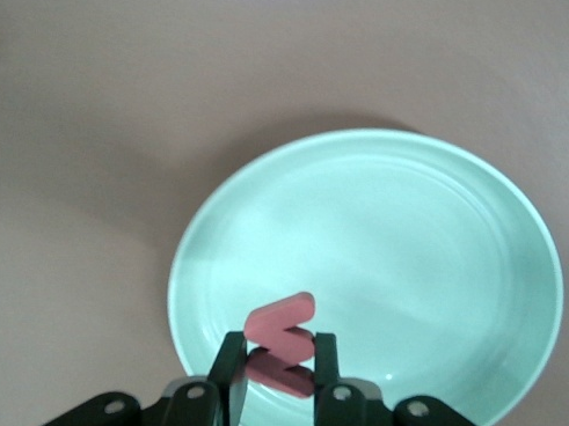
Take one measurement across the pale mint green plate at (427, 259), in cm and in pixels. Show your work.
Physical size ~ 18.7 cm
Edge pixels: (186, 232), (561, 301)
Size in pixels = sqrt((561 - 186)**2 + (301 - 232)**2) = 381 px
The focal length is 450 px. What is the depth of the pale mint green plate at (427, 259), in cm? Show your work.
Distance from the camera = focal length * physical size / size in pixels = 450 * 18.7 / 381 = 22.1 cm
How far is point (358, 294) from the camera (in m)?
0.25
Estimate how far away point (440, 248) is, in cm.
23.5
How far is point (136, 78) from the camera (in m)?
0.21
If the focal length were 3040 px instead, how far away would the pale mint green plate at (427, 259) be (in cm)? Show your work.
Distance from the camera = focal length * physical size / size in pixels = 3040 * 18.7 / 381 = 149.2 cm
